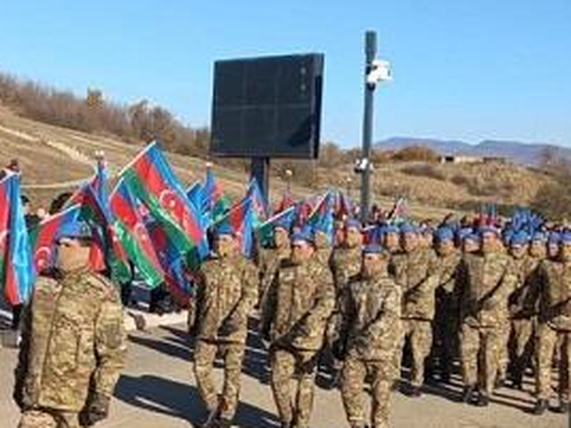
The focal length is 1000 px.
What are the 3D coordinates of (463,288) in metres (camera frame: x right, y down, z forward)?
(1.96, 0.83, 11.40)

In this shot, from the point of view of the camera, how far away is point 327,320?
8.61 meters

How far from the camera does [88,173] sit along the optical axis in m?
51.3

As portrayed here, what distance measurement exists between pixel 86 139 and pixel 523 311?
216ft

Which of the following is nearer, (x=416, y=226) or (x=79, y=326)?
(x=79, y=326)

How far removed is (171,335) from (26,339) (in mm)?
8816

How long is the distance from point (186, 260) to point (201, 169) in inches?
1992

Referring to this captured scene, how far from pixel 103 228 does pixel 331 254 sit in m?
2.91

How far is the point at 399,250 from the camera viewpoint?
482 inches

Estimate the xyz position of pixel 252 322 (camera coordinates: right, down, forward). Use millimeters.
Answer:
(-533, 1735, 16001)

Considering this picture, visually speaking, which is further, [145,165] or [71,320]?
[145,165]

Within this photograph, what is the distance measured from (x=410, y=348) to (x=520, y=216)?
1439cm

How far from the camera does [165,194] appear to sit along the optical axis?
1394 centimetres

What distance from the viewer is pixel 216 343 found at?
902 cm

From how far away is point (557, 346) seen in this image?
11.5 m

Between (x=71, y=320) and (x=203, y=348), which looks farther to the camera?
(x=203, y=348)

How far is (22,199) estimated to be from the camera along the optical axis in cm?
1212

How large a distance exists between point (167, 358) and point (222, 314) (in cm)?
346

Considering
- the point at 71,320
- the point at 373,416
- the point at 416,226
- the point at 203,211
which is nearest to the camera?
the point at 71,320

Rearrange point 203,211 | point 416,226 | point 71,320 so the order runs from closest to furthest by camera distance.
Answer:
point 71,320
point 416,226
point 203,211

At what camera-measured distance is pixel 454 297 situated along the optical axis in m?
11.8

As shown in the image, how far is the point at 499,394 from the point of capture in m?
11.6

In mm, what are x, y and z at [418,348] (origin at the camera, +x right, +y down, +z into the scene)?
(1441, 1467, 11129)
